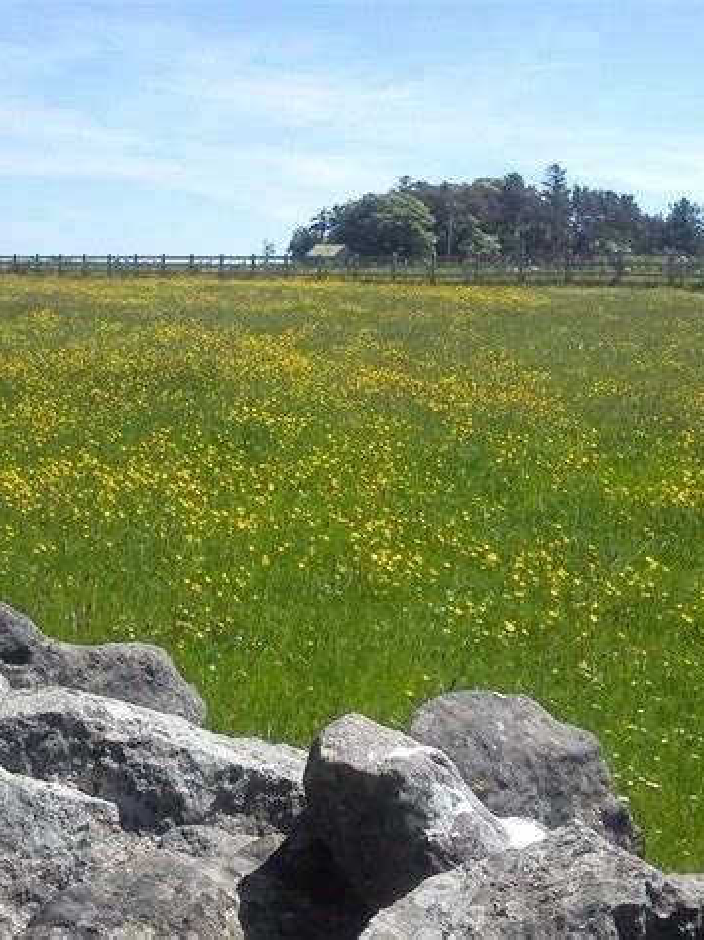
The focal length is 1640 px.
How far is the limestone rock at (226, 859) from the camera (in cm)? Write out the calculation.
Edges: (154, 839), (270, 856)
True size ≈ 33.1 cm
Size in the image = √((270 − 154)² + (856 − 839)²) = 117 px
Distance from the camera = focal length × true size ÷ size in the image = 1640 × 33.1 ÷ 117 = 464.0 cm
